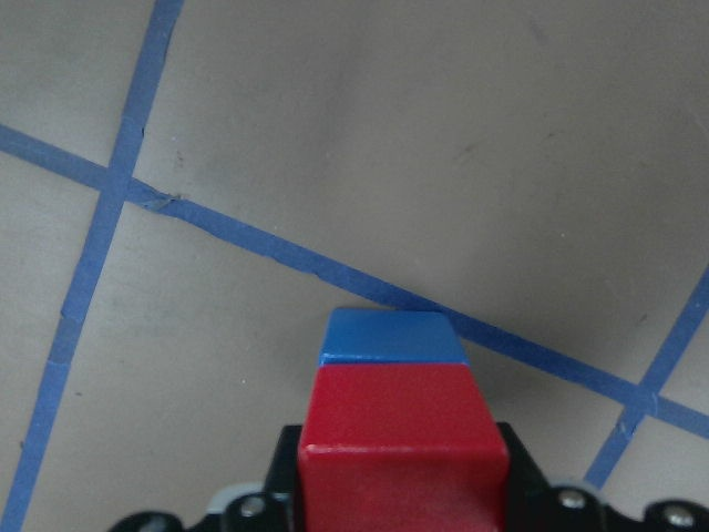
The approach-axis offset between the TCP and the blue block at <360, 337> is 0.9 inches.
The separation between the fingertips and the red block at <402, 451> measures 1.6 inches.
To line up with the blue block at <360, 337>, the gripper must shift left.
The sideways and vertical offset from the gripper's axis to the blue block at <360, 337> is 0.4 inches left and 1.2 inches up.
